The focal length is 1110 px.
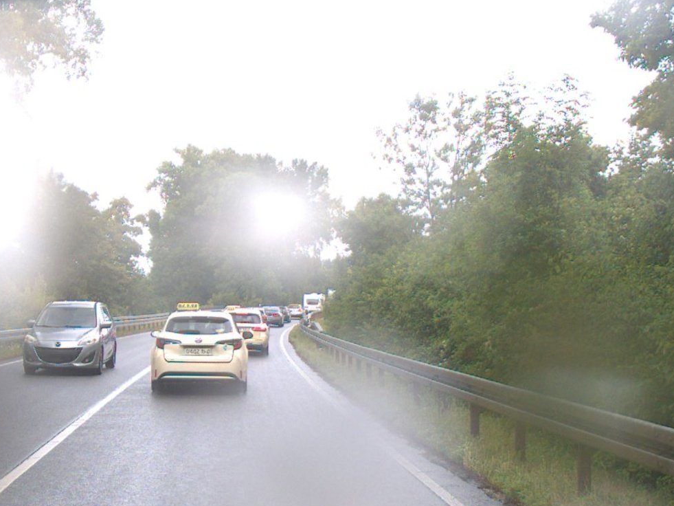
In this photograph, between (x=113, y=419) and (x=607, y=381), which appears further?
(x=113, y=419)

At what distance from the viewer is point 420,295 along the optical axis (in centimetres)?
2331

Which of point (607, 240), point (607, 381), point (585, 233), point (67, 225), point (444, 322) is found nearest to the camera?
point (607, 381)

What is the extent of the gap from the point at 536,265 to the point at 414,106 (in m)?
32.5

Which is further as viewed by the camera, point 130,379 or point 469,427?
point 130,379

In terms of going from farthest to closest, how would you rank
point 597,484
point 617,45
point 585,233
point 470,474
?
point 585,233 → point 617,45 → point 470,474 → point 597,484

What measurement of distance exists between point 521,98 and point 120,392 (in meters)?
8.48

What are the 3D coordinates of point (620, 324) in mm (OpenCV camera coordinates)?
(2649, 646, 10757)

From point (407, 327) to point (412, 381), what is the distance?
835 centimetres

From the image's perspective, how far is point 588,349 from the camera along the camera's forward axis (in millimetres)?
13349

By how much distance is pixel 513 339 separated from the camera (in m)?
17.4

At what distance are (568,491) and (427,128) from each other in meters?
41.4

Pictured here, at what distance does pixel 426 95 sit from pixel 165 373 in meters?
31.9

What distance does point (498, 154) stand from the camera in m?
19.0

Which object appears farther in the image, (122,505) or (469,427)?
(469,427)

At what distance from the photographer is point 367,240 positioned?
60.5 m

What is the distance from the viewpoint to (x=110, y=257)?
6885 centimetres

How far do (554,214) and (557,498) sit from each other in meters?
9.80

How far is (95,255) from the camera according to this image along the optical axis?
6415 cm

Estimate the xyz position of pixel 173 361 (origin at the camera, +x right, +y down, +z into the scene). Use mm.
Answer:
(-2830, 1797, 18985)

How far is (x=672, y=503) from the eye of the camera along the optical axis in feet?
32.0

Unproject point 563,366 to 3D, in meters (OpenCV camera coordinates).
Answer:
(2.77, 1.33, 13.99)

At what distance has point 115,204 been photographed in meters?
71.5
